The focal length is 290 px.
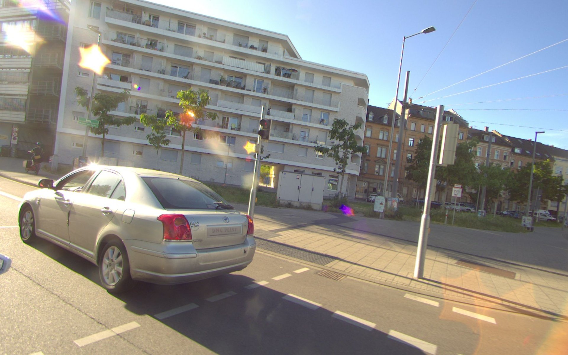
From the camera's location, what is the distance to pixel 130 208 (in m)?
4.19

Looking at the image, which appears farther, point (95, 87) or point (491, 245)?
point (95, 87)

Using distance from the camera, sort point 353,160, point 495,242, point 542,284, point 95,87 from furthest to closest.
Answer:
1. point 353,160
2. point 95,87
3. point 495,242
4. point 542,284

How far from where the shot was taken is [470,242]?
12.3m

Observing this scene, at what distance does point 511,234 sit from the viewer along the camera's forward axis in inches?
772

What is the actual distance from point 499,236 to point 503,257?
8580 millimetres

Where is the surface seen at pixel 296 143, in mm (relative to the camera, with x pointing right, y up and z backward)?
(1573, 5837, -41933)

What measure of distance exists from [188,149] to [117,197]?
3735cm

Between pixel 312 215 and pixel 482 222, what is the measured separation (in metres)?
17.9

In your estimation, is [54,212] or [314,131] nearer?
[54,212]

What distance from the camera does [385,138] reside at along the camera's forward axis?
6276cm

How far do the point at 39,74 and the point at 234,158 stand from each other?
26.9 meters

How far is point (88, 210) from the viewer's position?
152 inches

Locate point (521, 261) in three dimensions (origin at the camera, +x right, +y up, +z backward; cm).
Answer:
(764, -237, -945)

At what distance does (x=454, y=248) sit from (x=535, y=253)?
14.0 ft

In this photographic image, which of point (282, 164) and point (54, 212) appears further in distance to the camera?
point (282, 164)

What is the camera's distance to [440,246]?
1014 cm

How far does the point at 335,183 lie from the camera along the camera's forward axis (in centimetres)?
5006

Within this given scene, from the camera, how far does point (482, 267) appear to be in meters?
7.79

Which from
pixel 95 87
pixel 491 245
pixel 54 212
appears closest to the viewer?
pixel 54 212

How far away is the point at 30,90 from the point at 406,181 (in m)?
65.5

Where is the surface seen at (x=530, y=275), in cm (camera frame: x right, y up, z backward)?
(637, -226, -757)

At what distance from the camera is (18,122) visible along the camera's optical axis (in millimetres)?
36646
